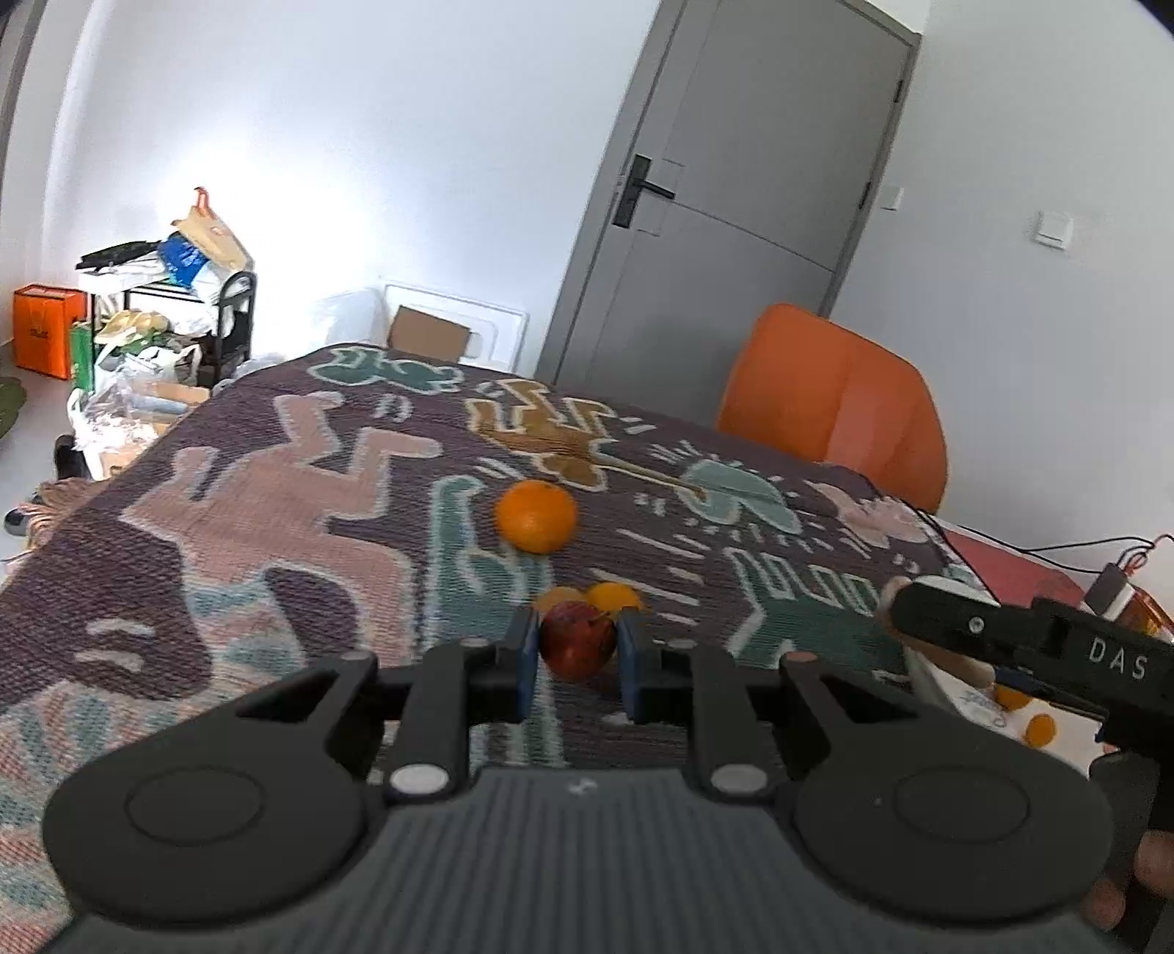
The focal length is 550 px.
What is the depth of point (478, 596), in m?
0.249
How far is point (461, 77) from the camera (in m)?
1.243
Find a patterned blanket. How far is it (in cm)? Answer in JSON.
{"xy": [315, 511], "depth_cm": 26.1}
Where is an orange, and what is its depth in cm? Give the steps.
Location: (536, 514)
Edge pixels: (495, 516), (577, 516)
Apparent size = 577 − 495 = 82 px
Real size ≈ 4.3 cm
Distance from the camera = focal length × real size / apparent size = 550 × 4.3 / 82 = 28.8 cm
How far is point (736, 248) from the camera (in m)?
1.567
